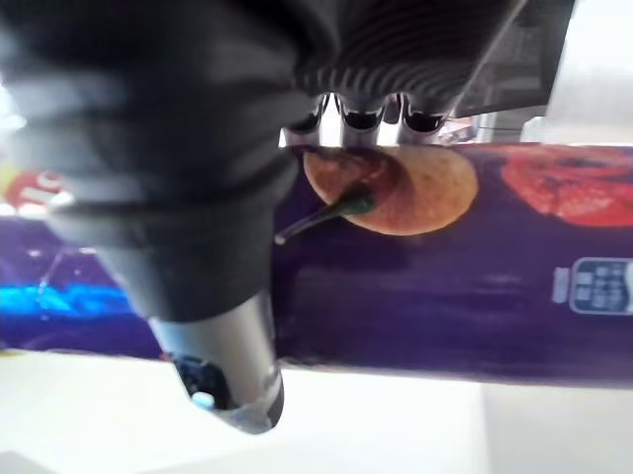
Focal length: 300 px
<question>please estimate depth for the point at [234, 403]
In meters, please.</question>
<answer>0.08 meters</answer>
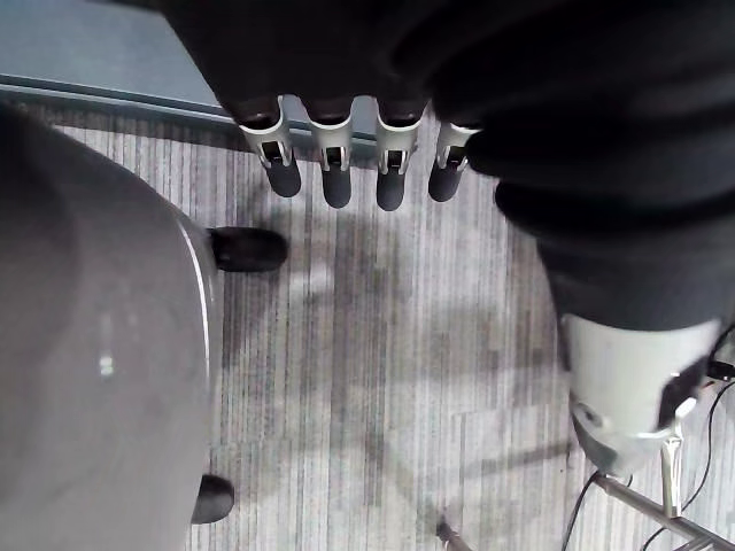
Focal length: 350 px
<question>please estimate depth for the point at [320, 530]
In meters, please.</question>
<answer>0.60 meters</answer>
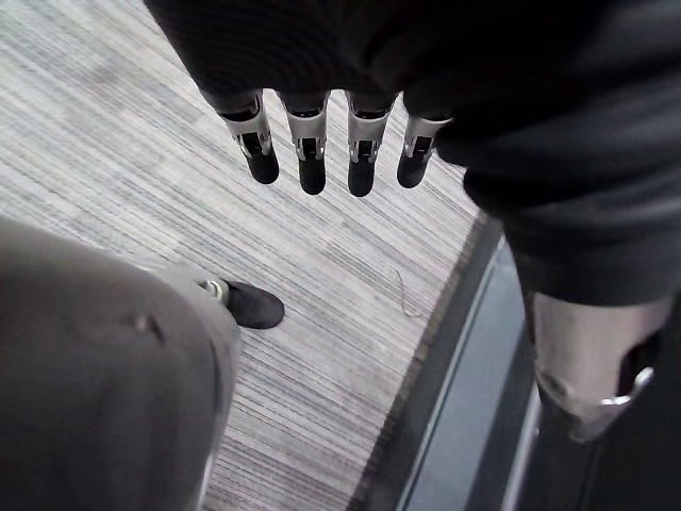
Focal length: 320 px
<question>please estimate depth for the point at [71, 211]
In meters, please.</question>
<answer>0.49 meters</answer>
